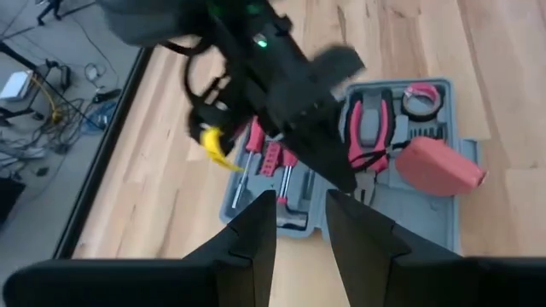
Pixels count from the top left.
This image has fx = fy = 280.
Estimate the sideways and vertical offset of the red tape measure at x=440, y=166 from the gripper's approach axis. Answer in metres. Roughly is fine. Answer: right: 0.13 metres / down: 0.04 metres
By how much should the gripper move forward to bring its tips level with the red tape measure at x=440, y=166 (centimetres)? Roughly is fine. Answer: 13 centimetres
